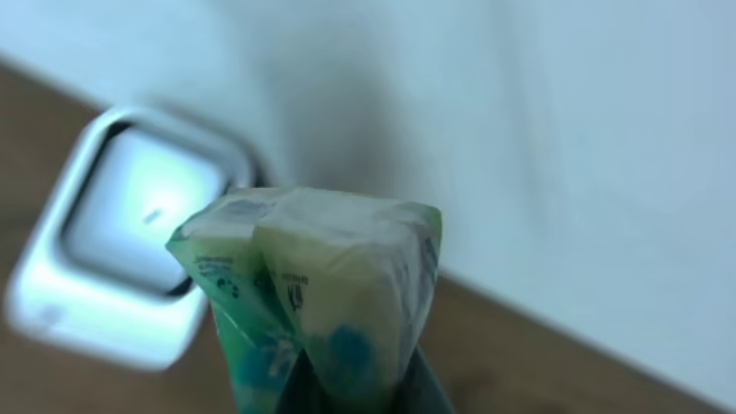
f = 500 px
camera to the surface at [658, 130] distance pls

Around 27.1 centimetres.

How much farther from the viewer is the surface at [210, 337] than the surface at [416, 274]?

Roughly 23.2 centimetres.

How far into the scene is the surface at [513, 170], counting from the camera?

The surface at [513, 170] sits about 30.8 centimetres away.

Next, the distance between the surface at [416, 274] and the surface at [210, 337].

Looks like 26.6 centimetres.

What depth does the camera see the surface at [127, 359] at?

Its depth is about 28.4 centimetres.

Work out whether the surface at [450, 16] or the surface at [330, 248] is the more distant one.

That would be the surface at [450, 16].

